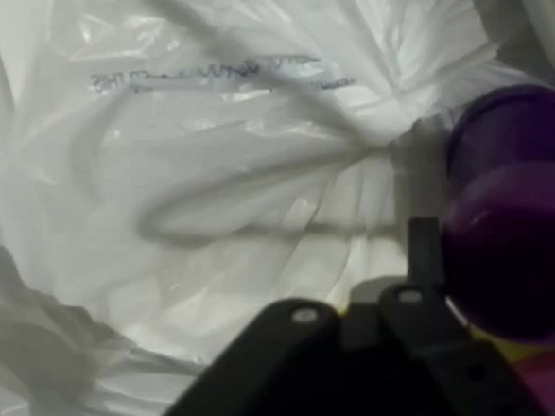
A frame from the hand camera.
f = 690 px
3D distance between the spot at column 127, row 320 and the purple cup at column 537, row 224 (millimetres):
150
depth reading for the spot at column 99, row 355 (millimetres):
250
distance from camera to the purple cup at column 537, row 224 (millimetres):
136
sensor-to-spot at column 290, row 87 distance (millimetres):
186
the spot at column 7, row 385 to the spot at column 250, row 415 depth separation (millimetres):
121
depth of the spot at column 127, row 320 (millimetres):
242
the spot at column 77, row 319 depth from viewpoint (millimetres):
243
